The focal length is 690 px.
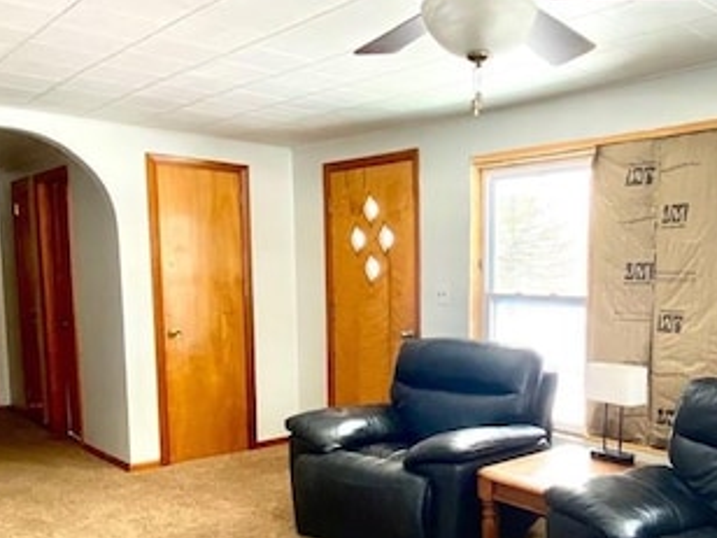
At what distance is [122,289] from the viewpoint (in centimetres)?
497

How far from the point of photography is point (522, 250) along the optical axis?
408 cm

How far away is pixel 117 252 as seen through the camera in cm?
498

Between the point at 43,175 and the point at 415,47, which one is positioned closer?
the point at 415,47

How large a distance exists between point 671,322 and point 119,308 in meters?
3.60

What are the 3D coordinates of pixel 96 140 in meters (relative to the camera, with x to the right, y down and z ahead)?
(-1.60, -0.80, 4.89)

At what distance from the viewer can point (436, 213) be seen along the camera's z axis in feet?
14.8

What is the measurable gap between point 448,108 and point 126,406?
294 cm

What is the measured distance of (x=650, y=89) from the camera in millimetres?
3289

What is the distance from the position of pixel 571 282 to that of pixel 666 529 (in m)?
1.77

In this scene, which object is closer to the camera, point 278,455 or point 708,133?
point 708,133

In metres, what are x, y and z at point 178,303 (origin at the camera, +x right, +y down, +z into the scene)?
(-1.21, 0.26, 5.17)

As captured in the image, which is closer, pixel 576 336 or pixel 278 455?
pixel 576 336

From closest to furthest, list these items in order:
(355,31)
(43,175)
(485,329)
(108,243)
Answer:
(355,31), (485,329), (108,243), (43,175)

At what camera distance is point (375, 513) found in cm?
315

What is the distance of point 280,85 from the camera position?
3750 mm

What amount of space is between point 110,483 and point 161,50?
286 cm

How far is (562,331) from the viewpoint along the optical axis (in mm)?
3842

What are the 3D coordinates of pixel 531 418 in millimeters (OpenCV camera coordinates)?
(899, 769, 3390)

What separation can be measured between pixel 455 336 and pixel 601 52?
2054 mm

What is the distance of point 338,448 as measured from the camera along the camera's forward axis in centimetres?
350

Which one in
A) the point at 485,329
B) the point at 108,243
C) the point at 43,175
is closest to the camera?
the point at 485,329

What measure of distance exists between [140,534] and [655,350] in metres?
2.83
